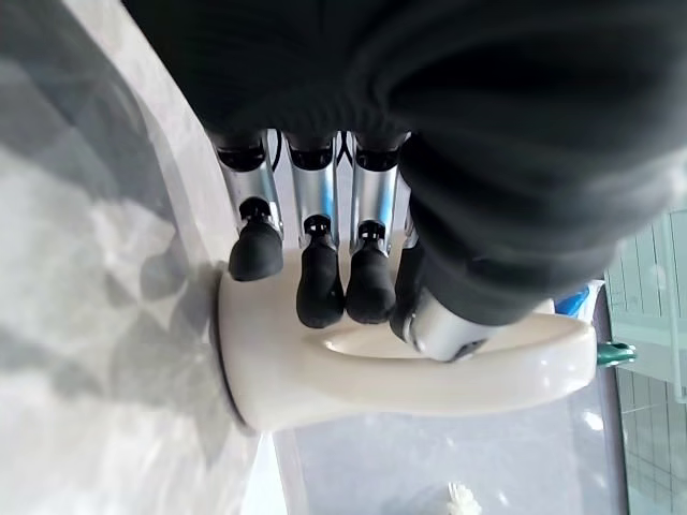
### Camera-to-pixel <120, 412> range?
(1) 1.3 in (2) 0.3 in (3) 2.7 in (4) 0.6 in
(3) 2.7 in

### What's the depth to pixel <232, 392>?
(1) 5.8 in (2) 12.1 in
(1) 5.8 in

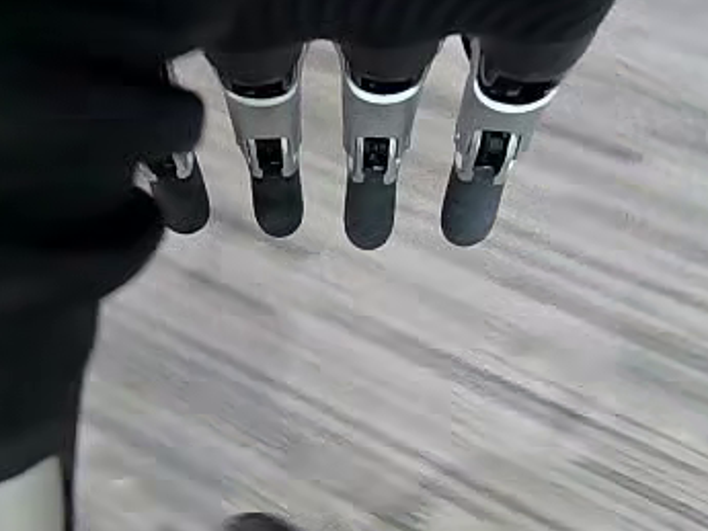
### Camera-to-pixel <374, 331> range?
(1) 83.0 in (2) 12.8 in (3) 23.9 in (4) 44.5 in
(3) 23.9 in

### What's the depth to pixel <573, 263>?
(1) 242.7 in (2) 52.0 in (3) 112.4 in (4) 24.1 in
(4) 24.1 in

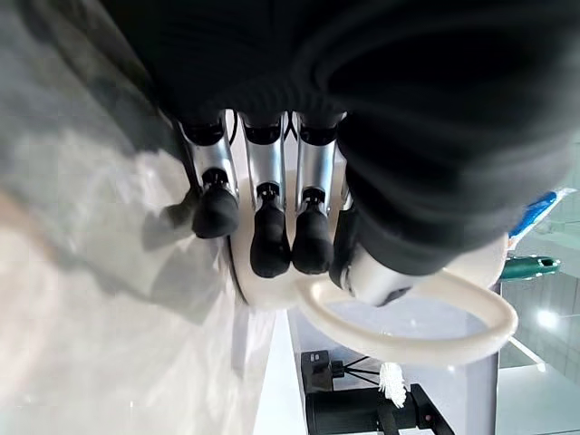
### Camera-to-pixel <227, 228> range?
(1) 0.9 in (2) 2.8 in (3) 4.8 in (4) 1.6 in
(3) 4.8 in

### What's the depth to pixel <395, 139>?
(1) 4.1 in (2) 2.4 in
(2) 2.4 in

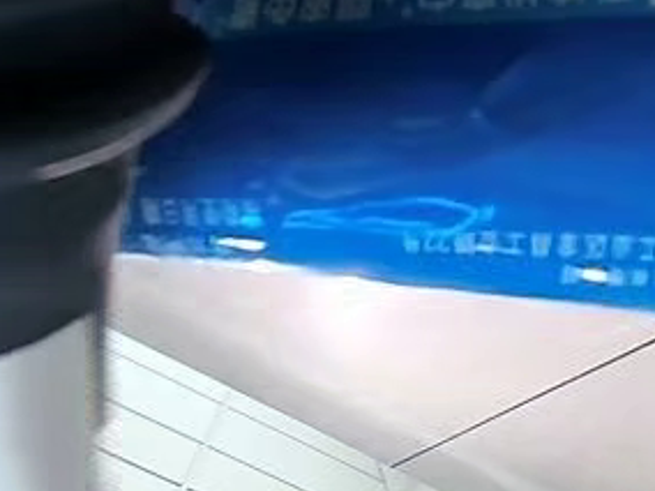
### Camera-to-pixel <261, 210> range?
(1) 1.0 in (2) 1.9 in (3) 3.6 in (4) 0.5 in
(3) 3.6 in

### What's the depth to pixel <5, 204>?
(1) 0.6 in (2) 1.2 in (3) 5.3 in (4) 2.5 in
(4) 2.5 in

